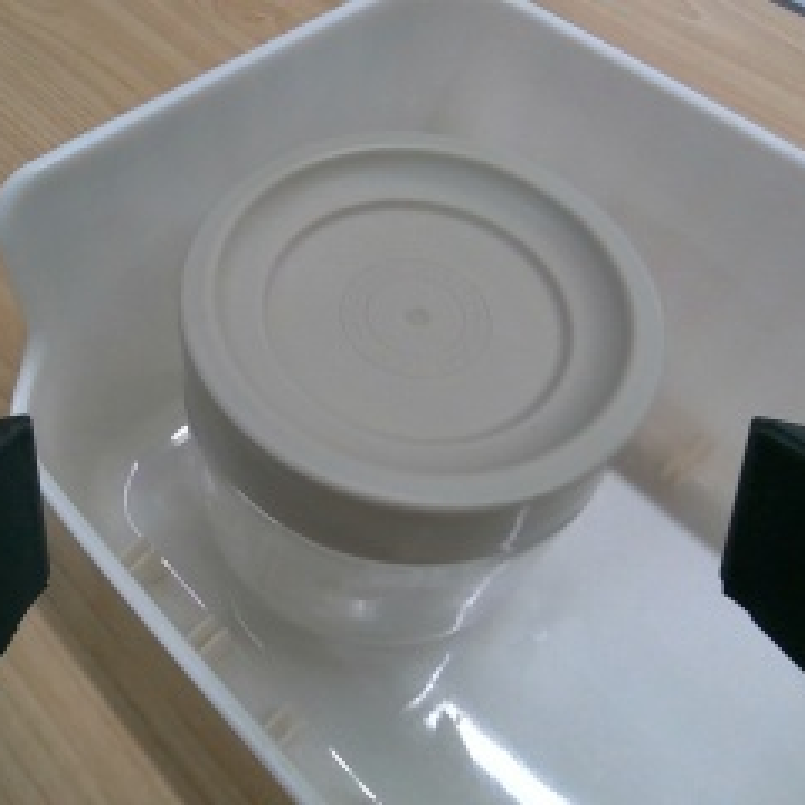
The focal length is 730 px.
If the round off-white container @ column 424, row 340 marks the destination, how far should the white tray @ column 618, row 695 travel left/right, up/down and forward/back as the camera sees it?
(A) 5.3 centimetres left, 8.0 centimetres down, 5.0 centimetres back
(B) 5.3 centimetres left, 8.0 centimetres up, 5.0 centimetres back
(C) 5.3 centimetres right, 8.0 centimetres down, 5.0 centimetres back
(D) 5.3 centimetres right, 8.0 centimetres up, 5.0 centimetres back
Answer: B
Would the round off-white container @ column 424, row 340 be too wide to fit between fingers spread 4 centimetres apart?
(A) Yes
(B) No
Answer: A
